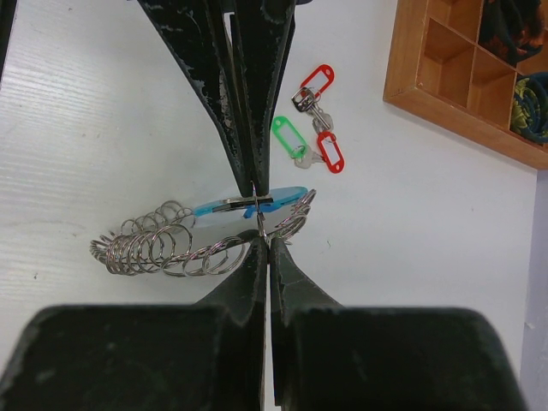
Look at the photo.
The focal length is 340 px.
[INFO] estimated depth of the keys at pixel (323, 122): 35.8 centimetres.
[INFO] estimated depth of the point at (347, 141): 37.5 centimetres.
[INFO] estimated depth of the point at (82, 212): 26.5 centimetres.
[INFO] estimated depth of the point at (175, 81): 29.5 centimetres.
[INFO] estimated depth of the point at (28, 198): 24.9 centimetres.
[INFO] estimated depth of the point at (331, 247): 36.6 centimetres.
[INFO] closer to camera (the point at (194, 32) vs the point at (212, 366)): The point at (212, 366).
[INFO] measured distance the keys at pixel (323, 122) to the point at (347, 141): 3.8 centimetres.
